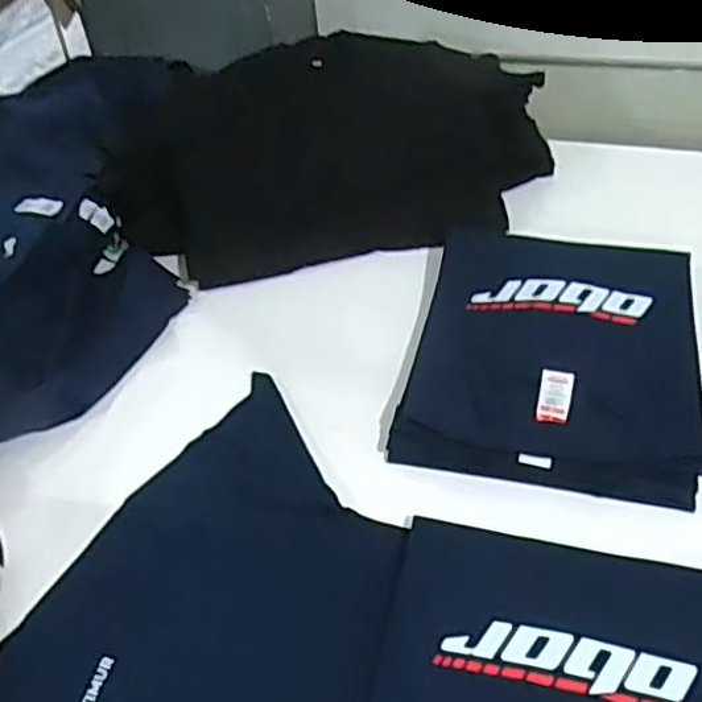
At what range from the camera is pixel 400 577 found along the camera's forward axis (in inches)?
26.65

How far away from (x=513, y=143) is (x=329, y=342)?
1.319 ft

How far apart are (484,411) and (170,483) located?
32.8 centimetres

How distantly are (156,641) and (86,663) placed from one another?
61 millimetres

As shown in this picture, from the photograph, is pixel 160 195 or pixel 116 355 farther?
pixel 160 195

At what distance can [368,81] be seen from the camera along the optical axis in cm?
104.6

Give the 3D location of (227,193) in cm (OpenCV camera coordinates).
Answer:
(-17.0, -21.8, 103.4)

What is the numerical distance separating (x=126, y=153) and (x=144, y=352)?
0.302 meters

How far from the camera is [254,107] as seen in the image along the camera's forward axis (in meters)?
1.049

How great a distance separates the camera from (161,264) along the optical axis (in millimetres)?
1009

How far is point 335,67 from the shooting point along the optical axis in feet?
3.442

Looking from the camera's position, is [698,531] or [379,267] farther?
[379,267]

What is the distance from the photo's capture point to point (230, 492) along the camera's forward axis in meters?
0.749

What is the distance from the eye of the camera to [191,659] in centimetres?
64.9

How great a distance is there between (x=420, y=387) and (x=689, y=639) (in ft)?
1.108

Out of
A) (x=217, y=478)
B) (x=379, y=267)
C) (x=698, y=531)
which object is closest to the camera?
(x=698, y=531)

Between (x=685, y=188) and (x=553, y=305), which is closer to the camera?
(x=553, y=305)

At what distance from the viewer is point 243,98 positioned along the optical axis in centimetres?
104.9

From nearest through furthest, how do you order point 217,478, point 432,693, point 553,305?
point 432,693, point 217,478, point 553,305

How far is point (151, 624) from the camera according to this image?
67.0cm

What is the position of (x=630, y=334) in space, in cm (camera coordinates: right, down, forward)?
(30.2, -1.8, 81.2)

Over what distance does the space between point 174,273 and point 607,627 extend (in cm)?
67.7

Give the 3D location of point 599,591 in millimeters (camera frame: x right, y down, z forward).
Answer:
(214, 207, 644)
